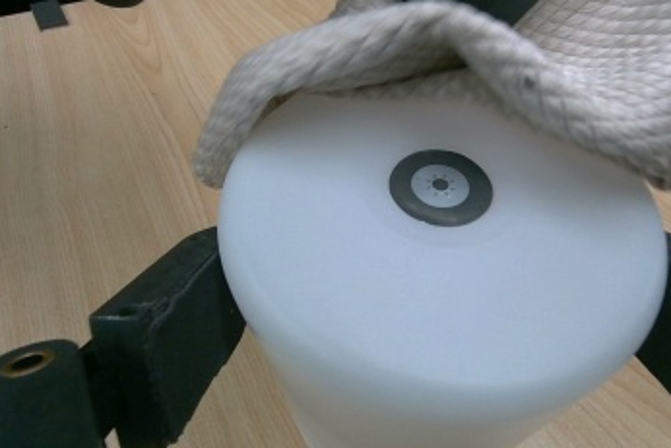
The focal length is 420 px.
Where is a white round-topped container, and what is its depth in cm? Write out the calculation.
Location: (437, 282)
Opposite edges: (223, 271), (668, 271)
Size in pixels = 668 - 223 = 445 px
Physical size ≈ 7.2 cm
Distance from the camera = focal length * physical size / size in pixels = 420 * 7.2 / 445 = 6.8 cm
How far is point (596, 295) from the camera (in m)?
0.064
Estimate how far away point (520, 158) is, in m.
0.075
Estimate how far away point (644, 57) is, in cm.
8.5
